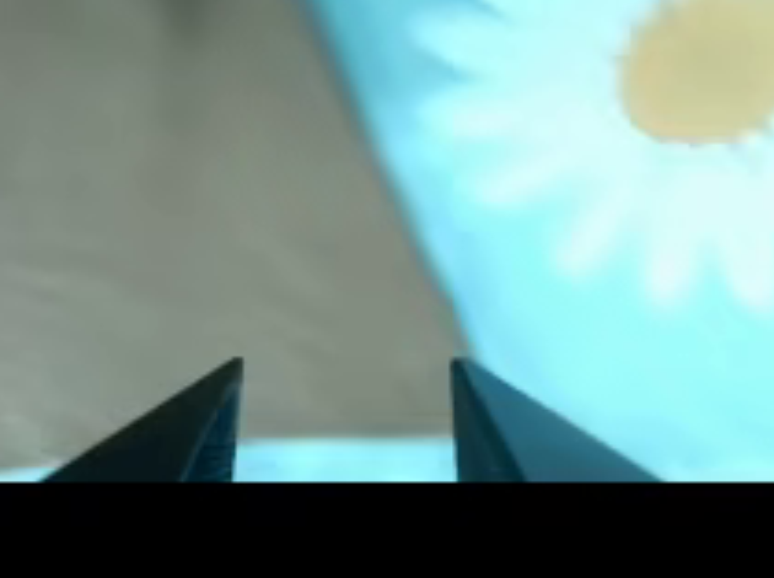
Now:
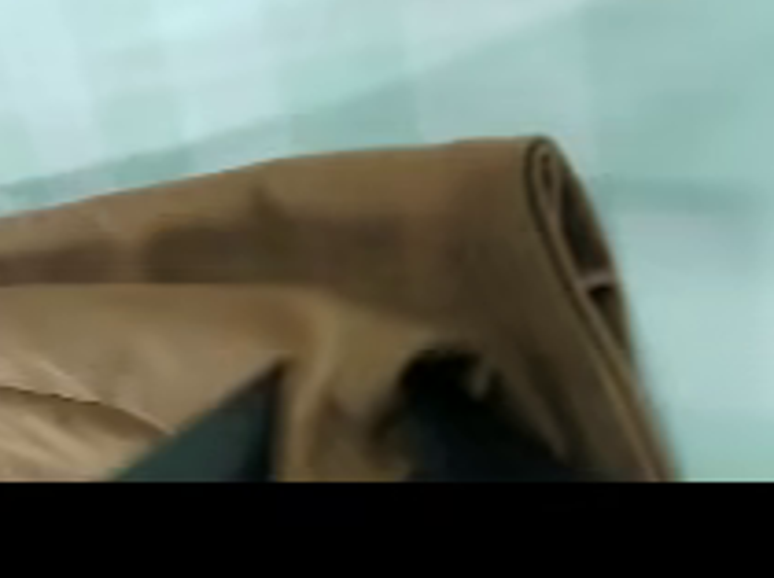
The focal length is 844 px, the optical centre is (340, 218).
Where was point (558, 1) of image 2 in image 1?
out of view
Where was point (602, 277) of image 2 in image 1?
out of view
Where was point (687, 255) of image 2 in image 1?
out of view
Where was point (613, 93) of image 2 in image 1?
out of view
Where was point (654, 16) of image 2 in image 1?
out of view
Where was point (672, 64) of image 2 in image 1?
out of view
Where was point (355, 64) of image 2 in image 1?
out of view
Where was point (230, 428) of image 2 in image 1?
on the gripper
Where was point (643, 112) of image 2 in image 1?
out of view
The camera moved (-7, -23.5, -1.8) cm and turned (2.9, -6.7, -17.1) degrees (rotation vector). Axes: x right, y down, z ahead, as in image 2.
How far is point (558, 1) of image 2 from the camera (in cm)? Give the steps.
Match in image 1: out of view, so can't triangulate
Depth by eye ≈ 17.2 cm
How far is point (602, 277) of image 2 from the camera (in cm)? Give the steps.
Match in image 1: out of view, so can't triangulate
Depth by eye ≈ 18.2 cm
